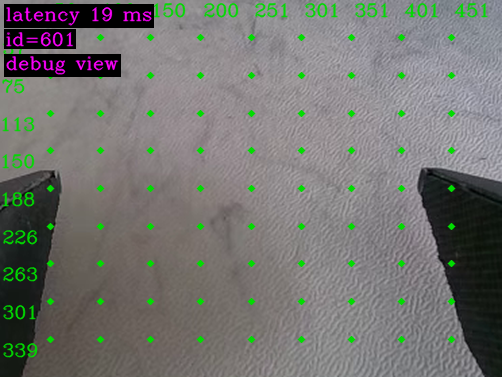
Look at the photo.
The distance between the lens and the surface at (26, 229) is 3.3 inches.
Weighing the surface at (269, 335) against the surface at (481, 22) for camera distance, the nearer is the surface at (269, 335).
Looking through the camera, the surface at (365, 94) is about 5.4 inches away.
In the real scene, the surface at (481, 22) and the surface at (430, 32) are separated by 0.7 inches, point to point.
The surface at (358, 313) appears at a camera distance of 4.0 inches.
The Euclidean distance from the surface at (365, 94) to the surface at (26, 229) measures 3.5 inches.
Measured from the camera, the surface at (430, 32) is 6.1 inches away.
